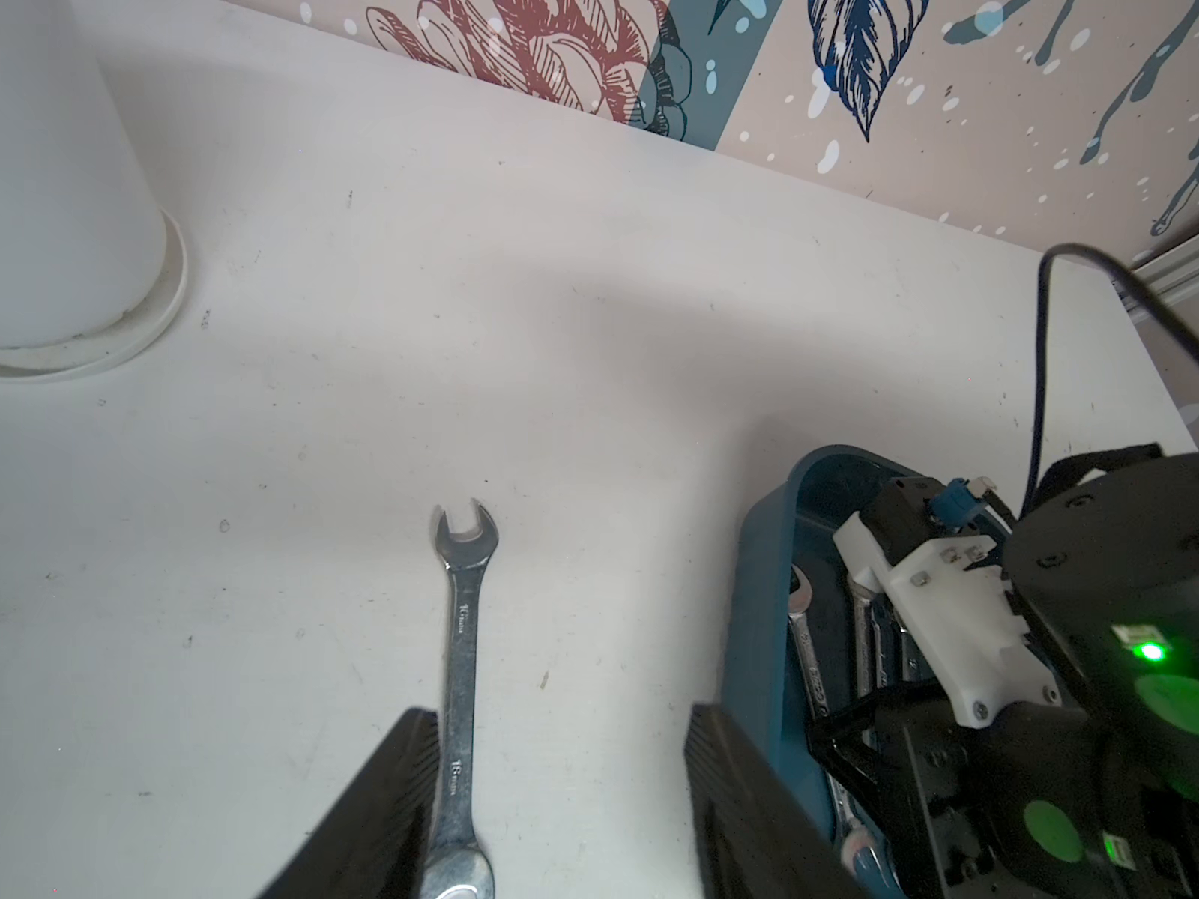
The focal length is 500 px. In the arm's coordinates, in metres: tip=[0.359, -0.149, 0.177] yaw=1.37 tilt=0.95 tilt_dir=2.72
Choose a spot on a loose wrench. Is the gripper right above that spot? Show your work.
Loose wrench: at (461, 646)
Spot straight below the gripper: (465, 710)
Error right in the image ≈ -0.004 m
Error up in the image ≈ 0.027 m
Image right, in the arm's axes = (cos(yaw), sin(yaw)) = (cos(1.37), sin(1.37)) = (0.199, 0.980)
Image up, in the arm's axes = (-sin(yaw), cos(yaw)) = (-0.980, 0.199)
Move = error right · image right + error up · image up = -0.004 · (0.199, 0.980) + 0.027 · (-0.980, 0.199) = (-0.027, 0.001) m
Target = tip + move = (0.359, -0.149) + (-0.027, 0.001) = (0.332, -0.148) m
Length of the move = √((-0.027)² + 0.001²) = 0.027 m
Lined up (within 0.02 m)? 0.027 ≥ 0.02, so no
